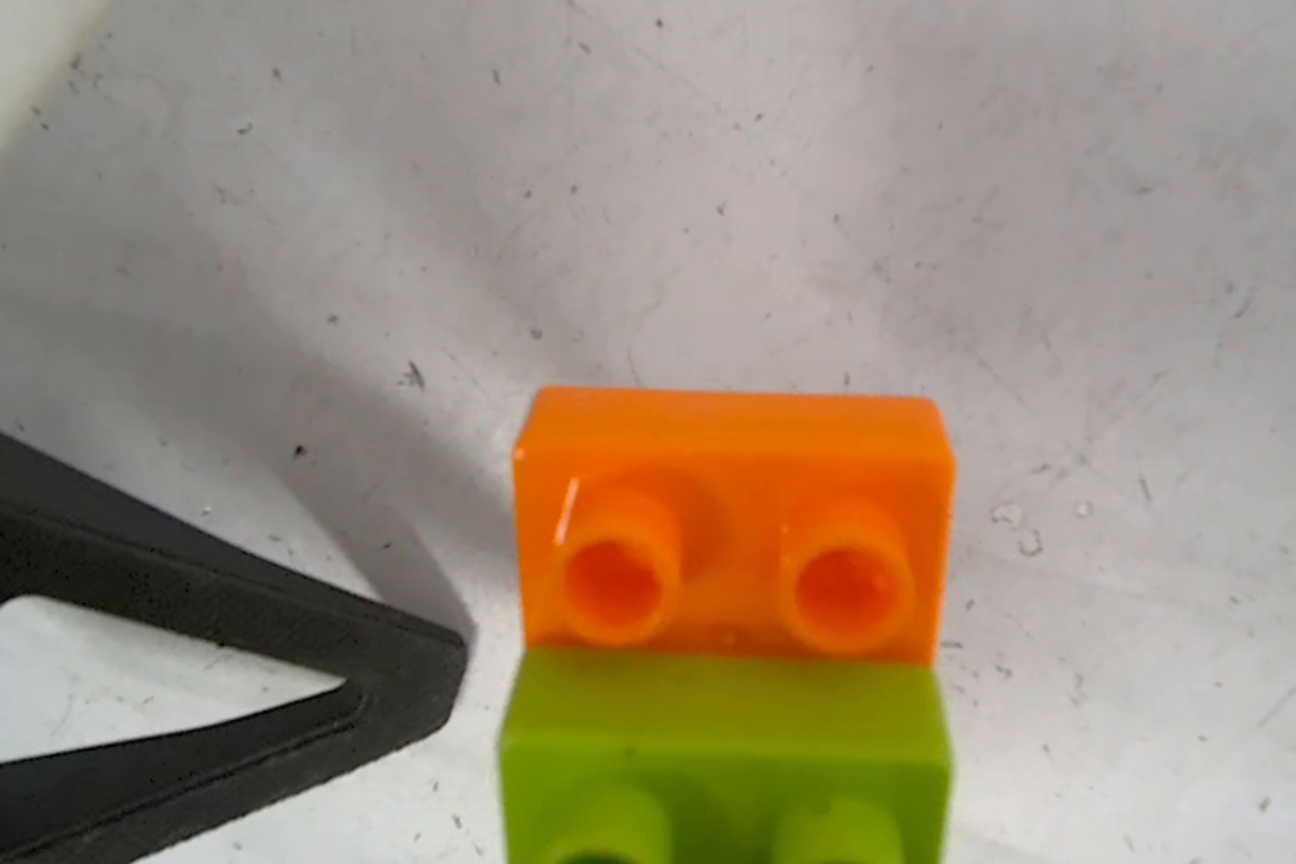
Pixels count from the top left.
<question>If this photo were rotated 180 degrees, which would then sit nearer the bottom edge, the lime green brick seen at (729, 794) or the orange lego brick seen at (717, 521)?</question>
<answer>The orange lego brick</answer>
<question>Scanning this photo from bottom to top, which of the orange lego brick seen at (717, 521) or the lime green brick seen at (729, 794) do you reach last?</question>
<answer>The orange lego brick</answer>
